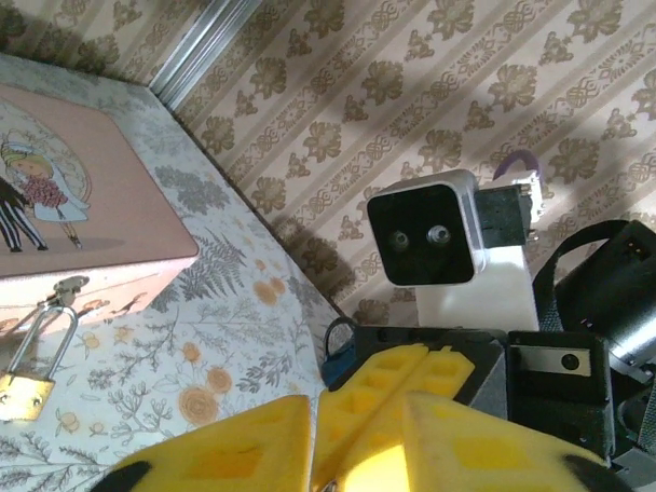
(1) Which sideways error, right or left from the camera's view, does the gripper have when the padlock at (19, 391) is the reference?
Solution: Right
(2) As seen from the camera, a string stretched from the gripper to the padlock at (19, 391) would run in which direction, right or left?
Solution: Left
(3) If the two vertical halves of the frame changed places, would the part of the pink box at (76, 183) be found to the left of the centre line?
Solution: No
